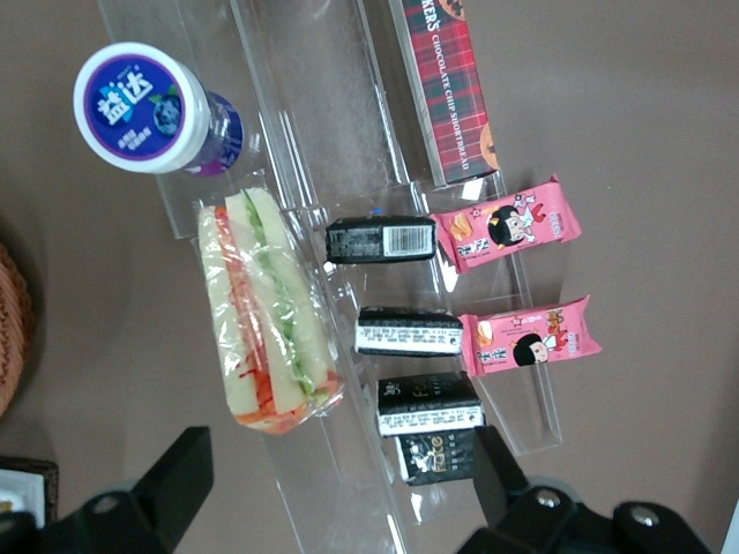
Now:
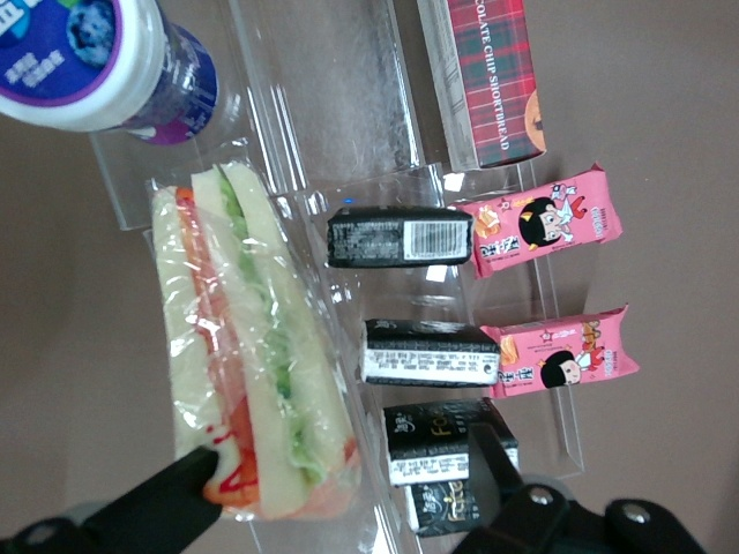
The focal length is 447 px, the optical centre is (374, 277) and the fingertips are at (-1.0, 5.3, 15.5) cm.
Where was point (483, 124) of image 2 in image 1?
[447, 150]
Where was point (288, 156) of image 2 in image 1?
[297, 179]
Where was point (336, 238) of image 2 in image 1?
[332, 241]
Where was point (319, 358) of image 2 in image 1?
[312, 317]
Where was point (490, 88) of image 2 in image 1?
[451, 122]
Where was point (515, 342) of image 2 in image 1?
[490, 327]
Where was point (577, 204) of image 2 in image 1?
[537, 210]
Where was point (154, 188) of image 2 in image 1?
[200, 207]
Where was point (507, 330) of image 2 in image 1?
[484, 317]
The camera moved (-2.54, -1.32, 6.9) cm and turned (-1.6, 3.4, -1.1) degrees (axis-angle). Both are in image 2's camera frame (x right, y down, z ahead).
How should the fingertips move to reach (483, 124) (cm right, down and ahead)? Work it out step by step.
Match in image 1: (447, 150)
Lens distortion: small
With the camera's turn undone = (447, 150) rotated by (1.6, -3.4, 1.1) degrees = (423, 139)
Parallax in x = 423 − 483 = -60 px
Pixels from centre = 423 − 374 = 49 px
Depth = (focal length × move right − pixels from centre × move ahead) / parallax = (447 × (-2.54) − 49 × 6.9) / (-60) = (-1135.38 − 338.1) / (-60) = -1473.48 / (-60) = 24.6 cm
Right of the camera ≈ 6.1 cm
Down from the camera ≈ -8.6 cm
Offset = (right, down, depth) − fingertips = (6.1, -8.6, 24.6) − (-1.0, 5.3, 15.5) = (7.1, -13.9, 9.1) cm
Between the fingers? no
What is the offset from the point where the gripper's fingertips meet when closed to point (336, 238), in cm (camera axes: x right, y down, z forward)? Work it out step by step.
Match in image 1: (332, 241)
Lens distortion: small
With the camera's turn undone = (332, 241) rotated by (1.6, -3.4, 1.1) degrees = (306, 227)
Parallax in x = 306 − 336 = -30 px
Pixels from centre = 306 − 374 = -68 px
Depth = (focal length × move right − pixels from centre × move ahead) / parallax = (447 × (-2.54) − (-68) × 6.9) / (-30) = (-1135.38 − (-469.2)) / (-30) = -666.18 / (-30) = 22.2 cm
Right of the camera = (x − centre x) × depth / focal length = (336 − 374) × 22.2 / 447 = -1.9 cm
Down from the camera = (y − centre y) × depth / focal length = (238 − 277) × 22.2 / 447 = -1.9 cm
Offset = (right, down, depth) − fingertips = (-1.9, -1.9, 22.2) − (-1.0, 5.3, 15.5) = (-0.9, -7.2, 6.7) cm
Between the fingers? no
